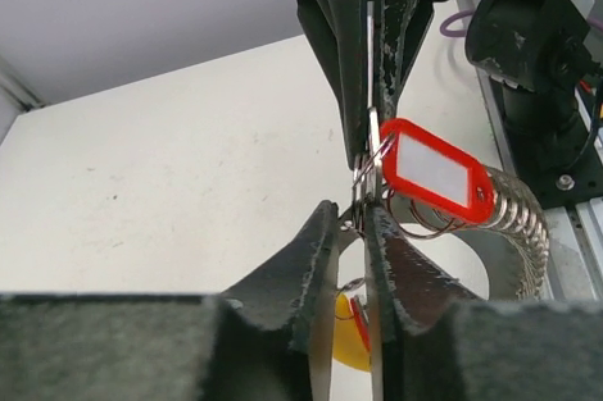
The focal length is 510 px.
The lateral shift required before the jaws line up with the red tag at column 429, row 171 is 0.8 inches to the right.
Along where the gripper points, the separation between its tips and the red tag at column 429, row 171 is 0.3 inches.
